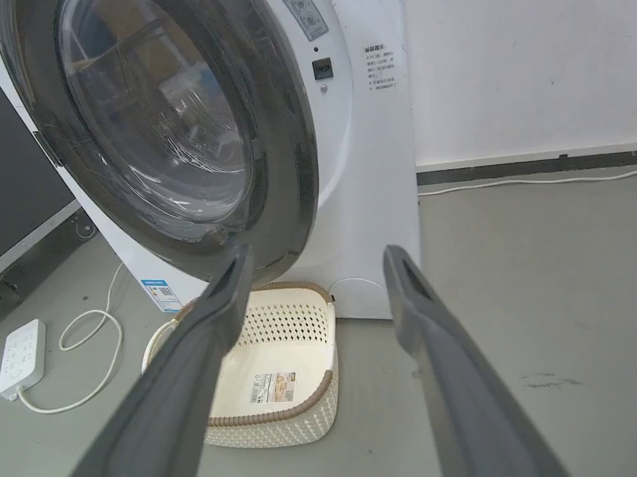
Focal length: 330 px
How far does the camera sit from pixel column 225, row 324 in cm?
~8.1 centimetres
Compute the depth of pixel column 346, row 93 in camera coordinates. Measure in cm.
~39.3 centimetres
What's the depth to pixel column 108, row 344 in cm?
~78.4 centimetres
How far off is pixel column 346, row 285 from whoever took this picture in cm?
~58.5 centimetres
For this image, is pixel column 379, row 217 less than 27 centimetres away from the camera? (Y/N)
N
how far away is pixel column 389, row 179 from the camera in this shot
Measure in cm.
~43.7 centimetres
